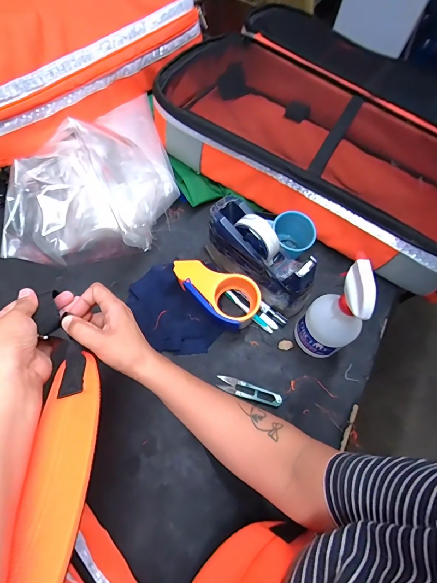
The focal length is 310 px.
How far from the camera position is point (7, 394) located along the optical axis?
25.1 centimetres

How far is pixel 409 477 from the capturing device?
24.2 cm

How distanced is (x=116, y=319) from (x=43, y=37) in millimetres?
513

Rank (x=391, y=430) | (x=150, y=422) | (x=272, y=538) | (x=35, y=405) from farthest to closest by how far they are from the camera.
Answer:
(x=391, y=430) > (x=150, y=422) > (x=272, y=538) > (x=35, y=405)

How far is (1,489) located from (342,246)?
602 mm

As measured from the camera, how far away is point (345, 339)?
17.53 inches

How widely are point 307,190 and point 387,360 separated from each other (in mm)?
1114

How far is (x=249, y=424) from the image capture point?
34.5cm

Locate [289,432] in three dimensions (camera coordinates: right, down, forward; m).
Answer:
(0.080, 0.159, 0.349)

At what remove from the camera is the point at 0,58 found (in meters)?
0.472

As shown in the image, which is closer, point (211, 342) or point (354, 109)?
point (211, 342)

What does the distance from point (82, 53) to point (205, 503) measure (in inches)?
30.21

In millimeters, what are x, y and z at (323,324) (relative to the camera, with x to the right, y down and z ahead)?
(151, 47, 444)

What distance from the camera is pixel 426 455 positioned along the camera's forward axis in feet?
4.090

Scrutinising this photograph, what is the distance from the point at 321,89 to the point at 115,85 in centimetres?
41.6

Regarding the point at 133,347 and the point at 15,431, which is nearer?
the point at 15,431

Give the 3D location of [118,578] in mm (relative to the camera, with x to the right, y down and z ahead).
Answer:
(-111, 320, 345)

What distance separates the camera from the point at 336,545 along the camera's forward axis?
0.780ft

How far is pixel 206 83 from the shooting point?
0.742m

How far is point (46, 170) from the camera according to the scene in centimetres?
61.2

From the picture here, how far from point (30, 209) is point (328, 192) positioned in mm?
539

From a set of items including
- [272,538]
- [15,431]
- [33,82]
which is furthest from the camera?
[33,82]

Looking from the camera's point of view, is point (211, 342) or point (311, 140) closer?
point (211, 342)
